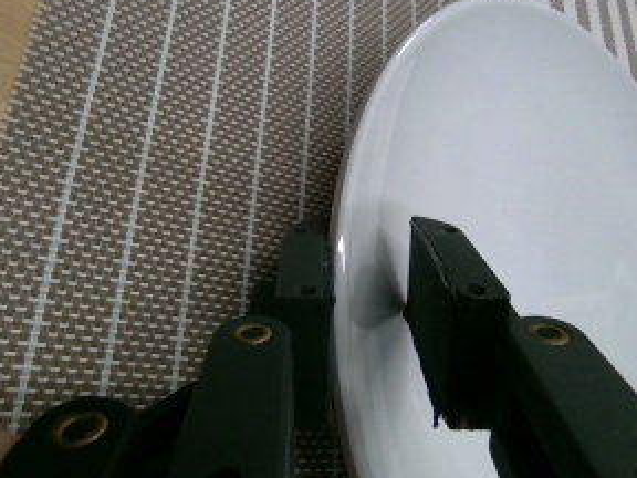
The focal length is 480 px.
Depth-wise, point (578, 91) or point (215, 113): which comes first?
Point (215, 113).

am i right that point (366, 34) is further from camera than point (211, 317)
True or false?
True.

How distant is point (366, 34) from point (425, 432)?
Roughly 0.114 metres.

Where along the depth axis is point (425, 432), counting from the camera?
Roughly 0.095 metres.

the depth at point (337, 379)?
Roughly 0.079 metres.

Estimate the camera's range to point (403, 237).
Roughly 0.106 metres.

How far apart, point to point, are point (337, 379) and point (211, 317)?
Roughly 0.035 metres.

